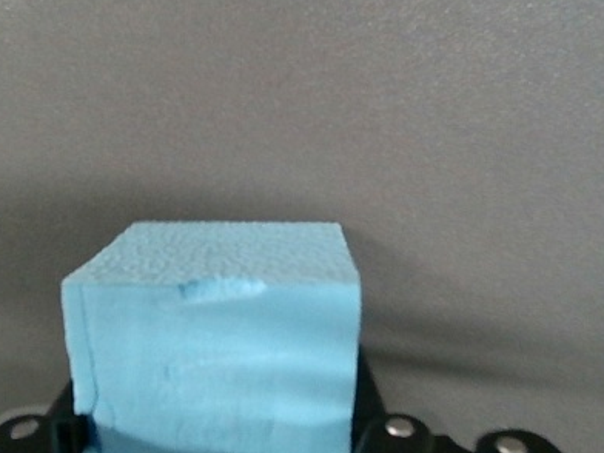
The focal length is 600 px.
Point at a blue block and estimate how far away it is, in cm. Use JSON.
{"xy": [213, 330], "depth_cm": 11.3}
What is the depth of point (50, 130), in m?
0.177
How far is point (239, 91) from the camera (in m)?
0.171
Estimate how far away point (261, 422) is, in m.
0.116
